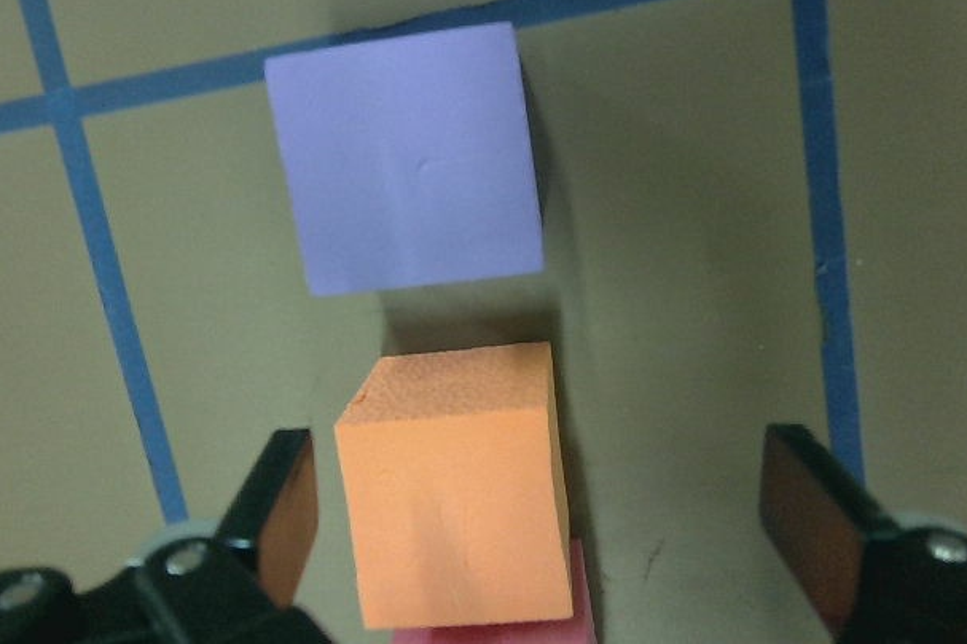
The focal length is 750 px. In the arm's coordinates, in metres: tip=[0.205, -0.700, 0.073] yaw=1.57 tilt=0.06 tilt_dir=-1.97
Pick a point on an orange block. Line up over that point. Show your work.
Orange block: at (448, 440)
Spot straight below the gripper: (540, 324)
Error right in the picture: about -0.024 m
Error up in the picture: about -0.017 m
Picture right, in the arm's axes = (cos(yaw), sin(yaw)) = (cos(1.57), sin(1.57)) = (0.001, 1.000)
Picture up, in the arm's axes = (-sin(yaw), cos(yaw)) = (-1.000, 0.001)
Move = error right * picture right + error up * picture up = -0.024 * (0.001, 1.000) + (-0.017) * (-1.000, 0.001) = (0.017, -0.024) m
Target = tip + move = (0.205, -0.700) + (0.017, -0.024) = (0.222, -0.724) m
Length of the move = sqrt(0.017^2 + (-0.024)^2) = 0.029 m
Lined up to begin with (within 0.02 m)? 0.029 >= 0.02, so no
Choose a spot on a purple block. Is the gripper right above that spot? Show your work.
Purple block: at (402, 133)
Spot straight below the gripper: (540, 324)
Error right in the picture: about -0.033 m
Error up in the picture: about 0.065 m
Picture right, in the arm's axes = (cos(yaw), sin(yaw)) = (cos(1.57), sin(1.57)) = (0.001, 1.000)
Picture up, in the arm's axes = (-sin(yaw), cos(yaw)) = (-1.000, 0.001)
Move = error right * picture right + error up * picture up = -0.033 * (0.001, 1.000) + 0.065 * (-1.000, 0.001) = (-0.065, -0.033) m
Target = tip + move = (0.205, -0.700) + (-0.065, -0.033) = (0.140, -0.733) m
Length of the move = sqrt((-0.065)^2 + (-0.033)^2) = 0.073 m
Lined up (within 0.02 m)? 0.073 >= 0.02, so no
